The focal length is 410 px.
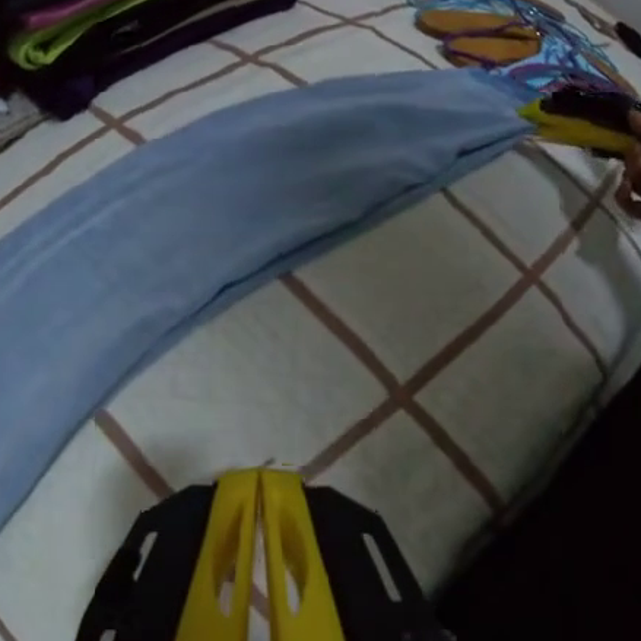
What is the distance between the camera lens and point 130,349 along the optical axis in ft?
1.049

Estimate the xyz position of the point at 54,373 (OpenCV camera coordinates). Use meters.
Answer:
(-0.223, 0.030, 0.301)

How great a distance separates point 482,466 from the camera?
13.18 inches

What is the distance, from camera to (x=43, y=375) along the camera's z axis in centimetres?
29.9

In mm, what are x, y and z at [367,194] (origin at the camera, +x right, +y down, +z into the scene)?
(48, -127, 420)

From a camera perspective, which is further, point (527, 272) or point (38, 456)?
point (527, 272)

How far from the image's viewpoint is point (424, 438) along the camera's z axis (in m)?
0.336

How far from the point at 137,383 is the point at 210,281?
4.25 inches

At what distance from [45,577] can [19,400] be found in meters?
0.156

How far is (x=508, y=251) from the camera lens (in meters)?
0.432

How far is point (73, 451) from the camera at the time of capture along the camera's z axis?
28.1 cm

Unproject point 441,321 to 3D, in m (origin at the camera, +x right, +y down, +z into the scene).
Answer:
(0.112, -0.003, 0.385)

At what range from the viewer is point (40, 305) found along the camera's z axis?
0.328m

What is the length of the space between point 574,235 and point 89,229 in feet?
1.723

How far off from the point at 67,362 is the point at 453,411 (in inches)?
13.21

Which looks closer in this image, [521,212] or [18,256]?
[18,256]

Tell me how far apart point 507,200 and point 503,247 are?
0.234 ft

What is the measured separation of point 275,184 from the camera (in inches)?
16.00

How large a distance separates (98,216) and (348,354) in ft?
0.896

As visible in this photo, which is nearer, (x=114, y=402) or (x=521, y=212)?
(x=114, y=402)

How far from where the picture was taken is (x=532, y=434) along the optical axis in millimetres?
356
